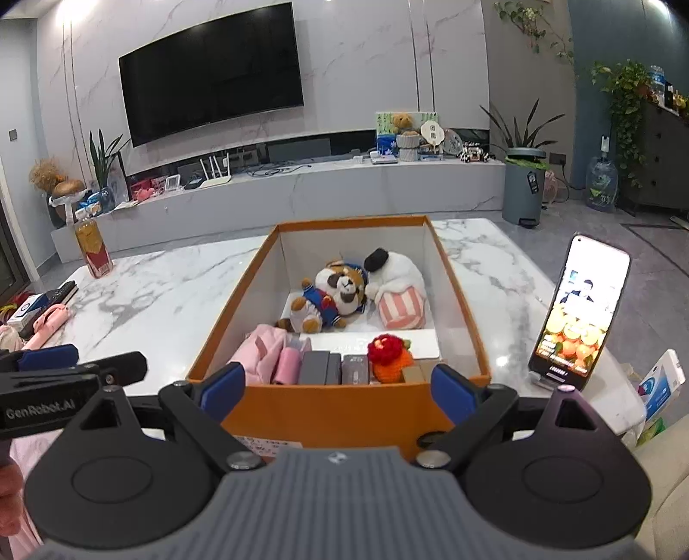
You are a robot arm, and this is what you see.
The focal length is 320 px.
From the camera, how far is the raccoon plush near x=333, y=297? Use feet.

1.4

Depth-wise, the lit phone near x=578, y=314 or the white plush near x=398, y=280: which comes first?

lit phone

Along the viewing direction, how far away is the marble table near x=172, y=297? Use feet.

1.8

If you measured straight from the lit phone near x=578, y=314 to the red knitted toy near x=387, y=355 with a ruler, what would you get? Use feet.

0.7

What depth does the camera see the red knitted toy near x=387, y=355 at? Use feet.

1.0

From the viewpoint of this shot, is the orange box near x=344, y=411 under 1.1 ft away?

Yes.

Is the spot at pixel x=298, y=144 in front of the spot at pixel x=327, y=61, as seen from the camera?

No.

